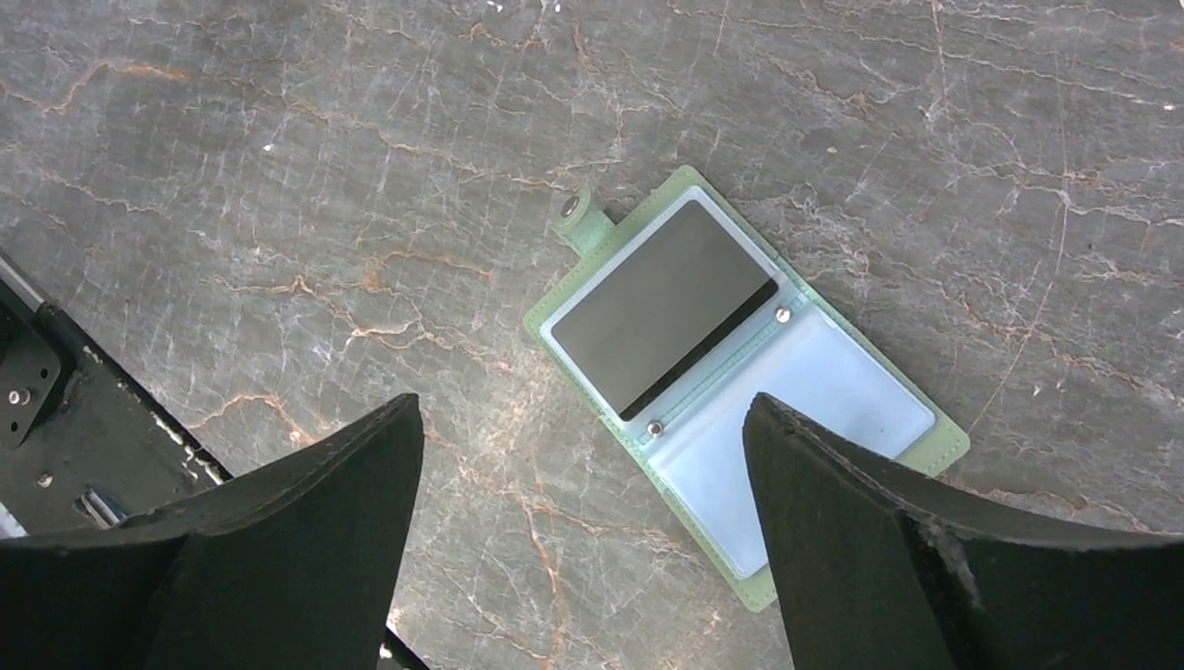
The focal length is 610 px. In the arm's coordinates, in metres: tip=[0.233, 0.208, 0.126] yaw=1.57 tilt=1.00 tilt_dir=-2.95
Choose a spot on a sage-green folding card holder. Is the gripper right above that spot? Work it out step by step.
Sage-green folding card holder: pixel (795, 355)
Spot straight below the gripper: (659, 398)
Gap right in the image ≈ 0.054 m
Gap up in the image ≈ 0.017 m
Image right, in the arm's axes = (cos(yaw), sin(yaw)) = (cos(1.57), sin(1.57)) = (0.001, 1.000)
Image up, in the arm's axes = (-sin(yaw), cos(yaw)) = (-1.000, 0.001)
Move = gap right * image right + gap up * image up = 0.054 * (0.001, 1.000) + 0.017 * (-1.000, 0.001) = (-0.017, 0.054) m
Target = tip + move = (0.233, 0.208) + (-0.017, 0.054) = (0.216, 0.262) m
Length of the move = sqrt((-0.017)^2 + 0.054^2) = 0.057 m
Lined up (within 0.02 m)? 0.057 >= 0.02, so no
